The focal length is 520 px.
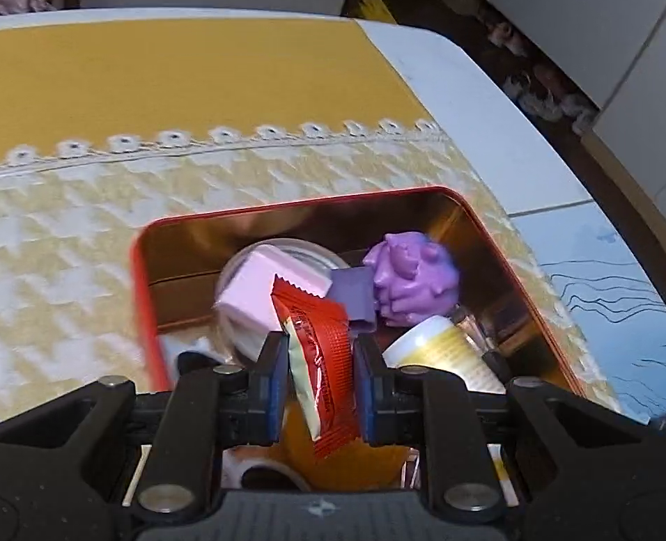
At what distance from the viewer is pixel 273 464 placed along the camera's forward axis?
0.210 meters

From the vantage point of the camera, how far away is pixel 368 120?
1.357 feet

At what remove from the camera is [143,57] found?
1.256ft

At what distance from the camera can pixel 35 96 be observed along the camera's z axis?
326 mm

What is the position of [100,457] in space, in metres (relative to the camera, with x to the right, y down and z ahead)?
(-0.036, 0.031, 0.074)

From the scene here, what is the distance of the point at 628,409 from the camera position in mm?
320

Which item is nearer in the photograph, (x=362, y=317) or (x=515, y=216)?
(x=362, y=317)

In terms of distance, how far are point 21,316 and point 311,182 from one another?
8.17 inches

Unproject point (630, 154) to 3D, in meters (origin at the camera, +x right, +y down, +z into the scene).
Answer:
(1.203, -0.440, 1.815)

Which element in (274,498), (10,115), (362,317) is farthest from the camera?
(10,115)

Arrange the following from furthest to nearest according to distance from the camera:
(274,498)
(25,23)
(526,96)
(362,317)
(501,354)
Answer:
(526,96) > (25,23) > (501,354) > (362,317) > (274,498)

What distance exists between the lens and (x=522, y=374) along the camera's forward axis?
0.897 feet

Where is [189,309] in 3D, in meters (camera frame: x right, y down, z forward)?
(-0.075, 0.021, 0.267)

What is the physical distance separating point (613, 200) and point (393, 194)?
1.913 m

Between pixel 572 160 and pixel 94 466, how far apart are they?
2149 millimetres

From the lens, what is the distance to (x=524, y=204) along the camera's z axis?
41.6 cm

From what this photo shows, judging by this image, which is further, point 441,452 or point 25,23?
point 25,23

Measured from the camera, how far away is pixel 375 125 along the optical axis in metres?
0.413

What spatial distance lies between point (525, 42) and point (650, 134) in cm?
85.3

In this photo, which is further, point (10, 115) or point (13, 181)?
point (10, 115)

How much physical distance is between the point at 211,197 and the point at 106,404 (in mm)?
249

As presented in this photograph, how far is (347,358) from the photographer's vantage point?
0.153 m

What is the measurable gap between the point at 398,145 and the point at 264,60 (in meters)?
0.140
